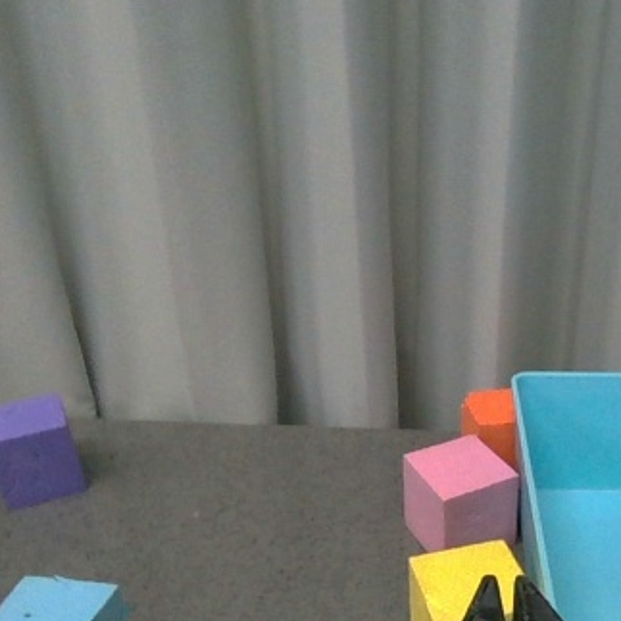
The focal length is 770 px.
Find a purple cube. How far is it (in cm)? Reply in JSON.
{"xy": [25, 433], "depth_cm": 55.8}
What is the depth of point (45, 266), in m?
0.629
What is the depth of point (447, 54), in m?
0.576
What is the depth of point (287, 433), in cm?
67.6
